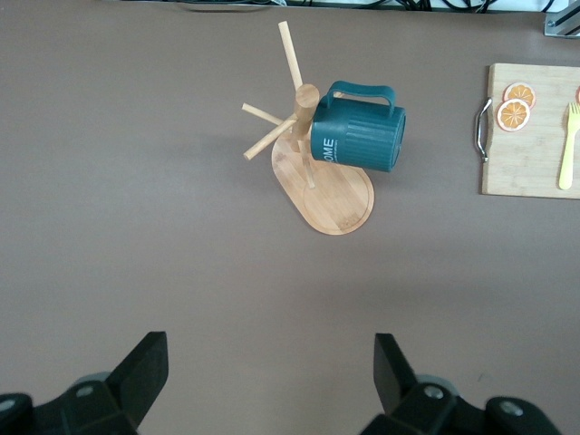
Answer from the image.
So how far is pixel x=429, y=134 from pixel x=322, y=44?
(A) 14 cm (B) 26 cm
B
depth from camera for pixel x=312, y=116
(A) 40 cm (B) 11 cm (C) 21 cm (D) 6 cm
A
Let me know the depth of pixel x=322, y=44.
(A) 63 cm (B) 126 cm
A
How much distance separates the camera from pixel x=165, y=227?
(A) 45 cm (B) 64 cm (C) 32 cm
B
